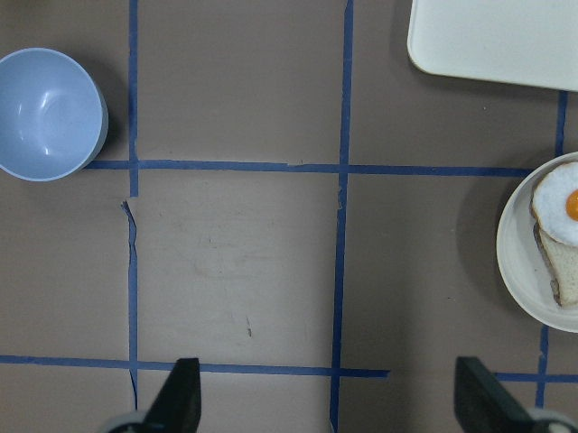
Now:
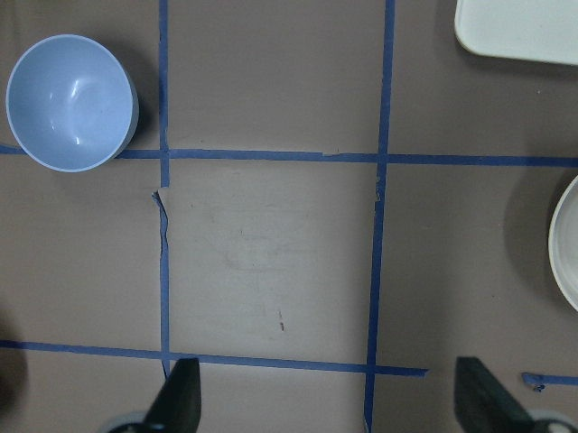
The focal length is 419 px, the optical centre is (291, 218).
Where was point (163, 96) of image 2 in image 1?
[132, 108]
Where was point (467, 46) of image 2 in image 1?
[419, 65]
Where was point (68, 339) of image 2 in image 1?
[33, 350]
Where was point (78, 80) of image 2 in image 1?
[48, 92]
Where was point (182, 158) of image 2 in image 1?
[151, 168]
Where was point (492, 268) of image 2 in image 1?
[447, 271]
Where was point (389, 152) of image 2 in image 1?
[350, 162]
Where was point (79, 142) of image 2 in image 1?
[47, 153]
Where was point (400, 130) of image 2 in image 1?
[360, 142]
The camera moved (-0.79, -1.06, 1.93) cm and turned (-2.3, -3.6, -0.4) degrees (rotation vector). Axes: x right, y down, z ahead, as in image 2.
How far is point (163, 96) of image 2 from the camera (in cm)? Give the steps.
Same point in image 1: (132, 108)
Lens distortion: small
Corrected for the turn = (132, 108) rotated by (2.3, 3.6, 0.4) degrees = (161, 91)
Parallax in y = 91 - 96 = -5 px, too small to triangulate
Estimated depth ≈ 45.8 cm
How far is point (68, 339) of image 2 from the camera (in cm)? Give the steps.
Same point in image 1: (33, 350)
Lens distortion: small
Corrected for the turn = (33, 350) rotated by (2.3, 3.6, 0.4) degrees = (70, 326)
Parallax in y = 326 - 339 = -13 px
Pixels from centre = 326 - 218 = 108 px
Depth = (focal length · move down - pixels from centre · move ahead) / parallax = (419 · (-1.06) - 108 · 1.93) / (-13) = (-444.14 - 208.44) / (-13) = -652.58 / (-13) = 50.2 cm
